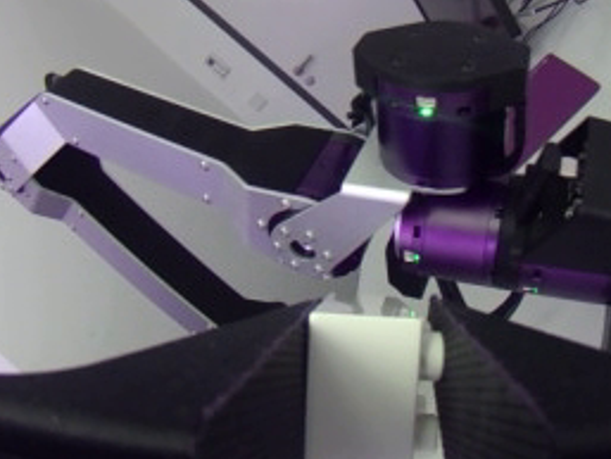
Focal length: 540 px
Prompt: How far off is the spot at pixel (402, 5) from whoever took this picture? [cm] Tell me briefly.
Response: Looks like 242.2 cm.

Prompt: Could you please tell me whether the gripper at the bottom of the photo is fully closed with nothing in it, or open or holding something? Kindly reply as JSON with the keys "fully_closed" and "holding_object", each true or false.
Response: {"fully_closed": false, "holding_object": true}

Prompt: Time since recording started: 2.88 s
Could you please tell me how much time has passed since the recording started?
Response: 2.88 seconds

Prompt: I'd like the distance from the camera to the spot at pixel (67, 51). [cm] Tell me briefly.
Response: The spot at pixel (67, 51) sits about 219.8 cm away.

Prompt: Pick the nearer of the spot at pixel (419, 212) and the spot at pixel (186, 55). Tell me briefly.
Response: The spot at pixel (419, 212) is closer.

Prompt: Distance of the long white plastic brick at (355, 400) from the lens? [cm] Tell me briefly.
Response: About 10.8 cm from the camera.

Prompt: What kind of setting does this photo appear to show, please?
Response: An indoor robotics workspace

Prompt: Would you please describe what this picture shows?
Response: Black ribbed gripper fingers hold a white block with round studs in front of a robotic arm with silver links, black covers and purple joints with small green lights.

